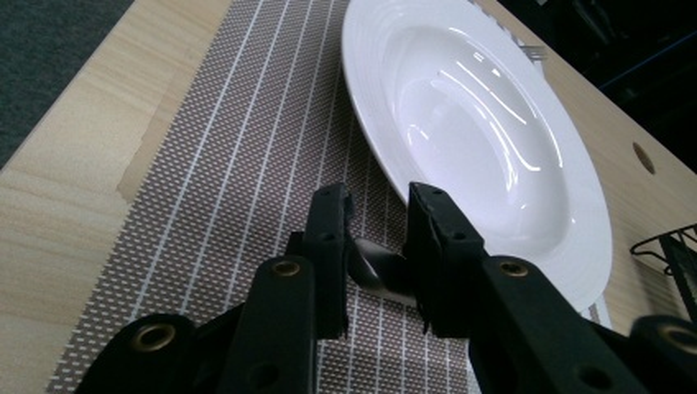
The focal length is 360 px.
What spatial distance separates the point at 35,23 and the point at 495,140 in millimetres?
953

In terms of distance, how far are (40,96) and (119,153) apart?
0.784 m

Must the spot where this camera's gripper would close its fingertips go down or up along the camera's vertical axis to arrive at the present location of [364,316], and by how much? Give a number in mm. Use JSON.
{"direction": "down", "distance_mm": 41}

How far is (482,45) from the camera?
0.825 ft

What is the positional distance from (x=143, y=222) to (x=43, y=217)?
2.5 centimetres

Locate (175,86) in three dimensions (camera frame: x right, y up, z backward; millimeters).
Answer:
(-70, 45, -142)

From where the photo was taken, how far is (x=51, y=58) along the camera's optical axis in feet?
2.377

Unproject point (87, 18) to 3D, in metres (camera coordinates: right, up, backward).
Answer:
(-0.592, 0.406, -0.803)

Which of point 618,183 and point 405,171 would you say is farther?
point 618,183

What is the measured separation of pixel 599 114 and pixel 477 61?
29.3cm

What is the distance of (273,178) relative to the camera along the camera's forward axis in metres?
0.150

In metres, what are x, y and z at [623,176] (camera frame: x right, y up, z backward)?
(0.307, 0.023, -0.395)

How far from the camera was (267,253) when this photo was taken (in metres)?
0.134

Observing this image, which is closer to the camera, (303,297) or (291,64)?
(303,297)

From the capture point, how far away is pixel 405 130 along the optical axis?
201 millimetres

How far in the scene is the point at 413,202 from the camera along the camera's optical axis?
0.100 meters

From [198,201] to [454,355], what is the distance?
13.0 cm

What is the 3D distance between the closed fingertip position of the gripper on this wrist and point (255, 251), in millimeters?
50

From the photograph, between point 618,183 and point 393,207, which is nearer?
point 393,207

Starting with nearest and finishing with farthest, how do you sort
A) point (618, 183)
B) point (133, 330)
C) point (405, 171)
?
1. point (133, 330)
2. point (405, 171)
3. point (618, 183)

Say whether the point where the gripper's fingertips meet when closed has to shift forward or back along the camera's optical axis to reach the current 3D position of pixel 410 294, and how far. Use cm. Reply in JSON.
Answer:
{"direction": "back", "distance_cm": 1.9}

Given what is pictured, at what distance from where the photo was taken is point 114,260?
0.107 m

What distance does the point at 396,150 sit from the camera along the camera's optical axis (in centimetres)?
15.1

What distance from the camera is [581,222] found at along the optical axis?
22.2 cm

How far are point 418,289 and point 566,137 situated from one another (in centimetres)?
22.8

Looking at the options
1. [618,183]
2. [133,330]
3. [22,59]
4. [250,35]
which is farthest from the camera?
[22,59]

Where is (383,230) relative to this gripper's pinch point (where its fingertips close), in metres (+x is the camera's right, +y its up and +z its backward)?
(0.007, -0.008, -0.057)
